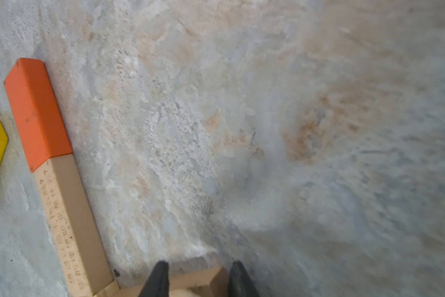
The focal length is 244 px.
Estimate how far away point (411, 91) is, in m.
0.065
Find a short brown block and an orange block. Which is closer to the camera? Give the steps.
Short brown block: pixel (195, 280), depth ≈ 10.1 cm
Orange block: pixel (36, 111), depth ≈ 14.3 cm
Comparison: 10.1 < 14.3
Closer to the camera: short brown block
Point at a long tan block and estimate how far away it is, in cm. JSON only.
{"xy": [72, 220], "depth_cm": 13.7}
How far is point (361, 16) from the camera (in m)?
0.069
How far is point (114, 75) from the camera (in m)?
0.126
